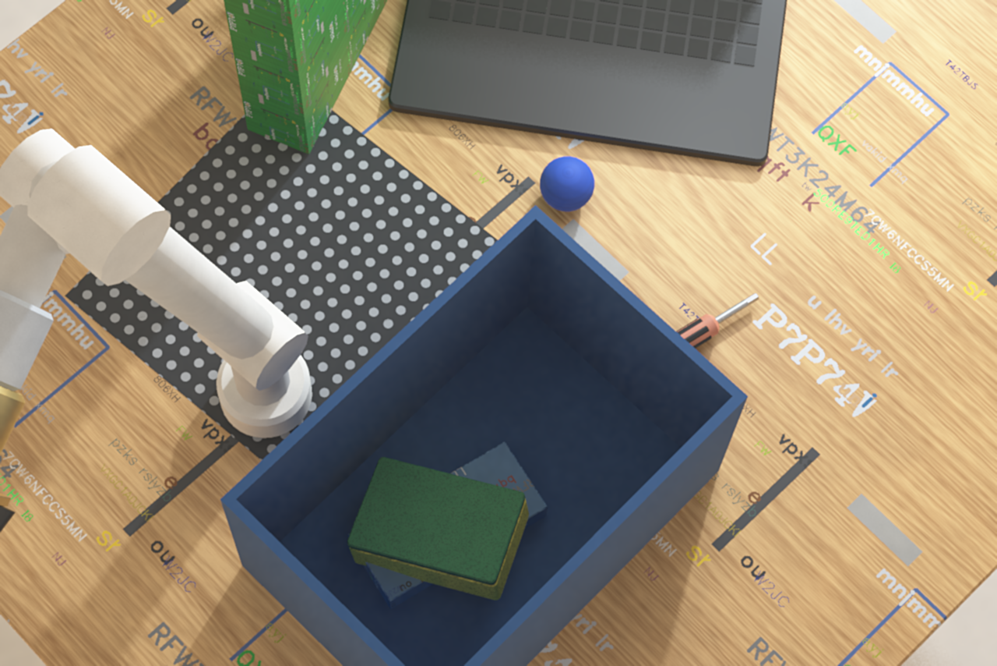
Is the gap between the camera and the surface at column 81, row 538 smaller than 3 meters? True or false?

True

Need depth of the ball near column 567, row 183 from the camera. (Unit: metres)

1.69

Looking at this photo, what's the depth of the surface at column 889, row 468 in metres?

1.65

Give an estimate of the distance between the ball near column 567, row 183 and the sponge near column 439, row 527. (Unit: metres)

0.29

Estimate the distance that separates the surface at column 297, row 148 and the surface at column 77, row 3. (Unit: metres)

0.22

